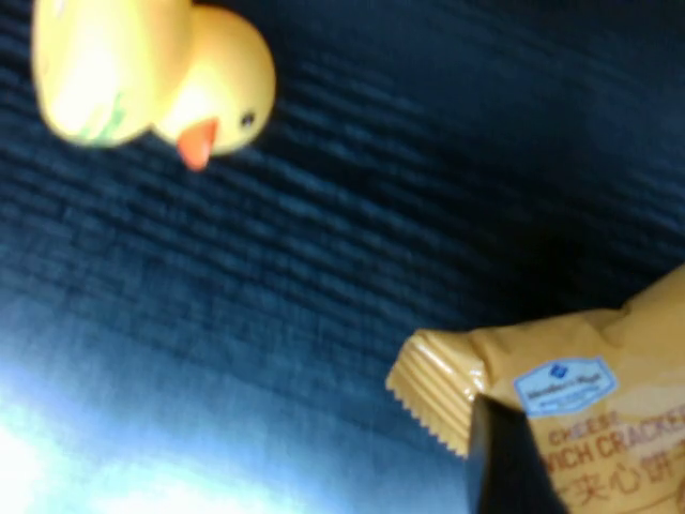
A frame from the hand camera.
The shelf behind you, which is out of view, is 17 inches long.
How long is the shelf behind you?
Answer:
17 inches
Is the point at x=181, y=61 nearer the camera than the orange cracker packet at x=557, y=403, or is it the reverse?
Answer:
the orange cracker packet at x=557, y=403
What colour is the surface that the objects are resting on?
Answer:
The surface is dark blue.
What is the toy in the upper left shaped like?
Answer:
It is shaped like a duck.
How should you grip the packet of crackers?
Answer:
Gently, to avoid crushing the contents
